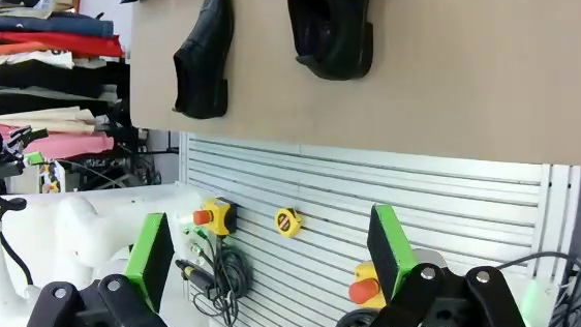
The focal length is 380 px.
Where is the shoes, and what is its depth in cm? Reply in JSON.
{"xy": [203, 51], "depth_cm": 67.7}
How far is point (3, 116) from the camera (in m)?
1.566
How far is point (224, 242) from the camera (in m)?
0.967
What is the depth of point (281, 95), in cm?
61.4
